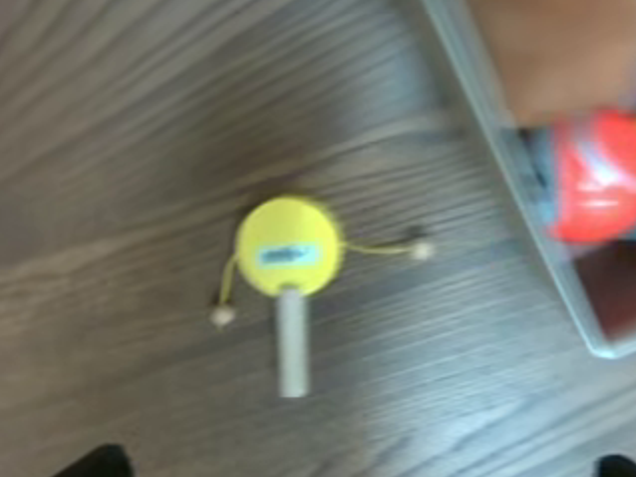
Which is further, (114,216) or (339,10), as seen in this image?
(114,216)

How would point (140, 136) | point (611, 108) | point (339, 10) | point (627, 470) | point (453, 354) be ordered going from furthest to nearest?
point (453, 354) > point (140, 136) > point (339, 10) > point (611, 108) > point (627, 470)

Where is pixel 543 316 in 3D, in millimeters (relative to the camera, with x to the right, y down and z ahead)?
(119, 41, 332)

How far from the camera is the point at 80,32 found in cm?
30.6

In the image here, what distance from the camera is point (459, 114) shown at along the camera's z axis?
0.304 meters

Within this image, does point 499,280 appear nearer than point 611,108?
No

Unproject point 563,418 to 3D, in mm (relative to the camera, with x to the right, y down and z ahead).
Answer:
(136, 99, 347)

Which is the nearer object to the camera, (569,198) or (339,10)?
(569,198)

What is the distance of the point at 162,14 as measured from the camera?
0.302 m

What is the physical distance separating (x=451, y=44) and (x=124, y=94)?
6.55 inches

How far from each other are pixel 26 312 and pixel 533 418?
0.276 m

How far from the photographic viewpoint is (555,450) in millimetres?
353

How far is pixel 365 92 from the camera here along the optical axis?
12.04 inches

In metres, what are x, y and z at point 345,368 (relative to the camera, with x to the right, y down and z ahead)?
(0.015, 0.069, 0.346)

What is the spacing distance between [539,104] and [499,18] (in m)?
0.035

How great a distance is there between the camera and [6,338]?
13.83 inches

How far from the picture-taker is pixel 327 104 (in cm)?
30.8

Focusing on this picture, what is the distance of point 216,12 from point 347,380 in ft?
0.641

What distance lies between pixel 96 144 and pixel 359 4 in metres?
0.141

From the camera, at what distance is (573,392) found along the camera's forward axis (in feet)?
1.125

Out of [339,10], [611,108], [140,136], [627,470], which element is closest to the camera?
[627,470]

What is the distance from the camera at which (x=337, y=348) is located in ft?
1.125

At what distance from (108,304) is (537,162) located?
0.737ft
